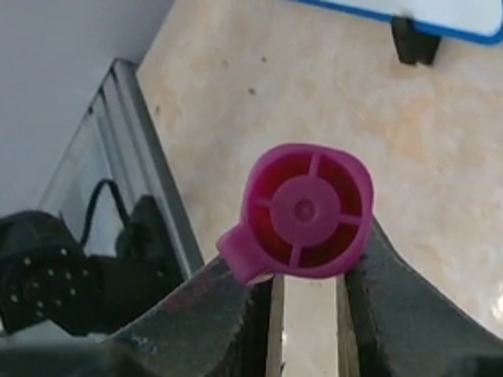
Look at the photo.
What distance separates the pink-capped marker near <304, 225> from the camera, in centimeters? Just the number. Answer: 9.1
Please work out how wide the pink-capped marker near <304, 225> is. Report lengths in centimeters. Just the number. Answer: 1.7
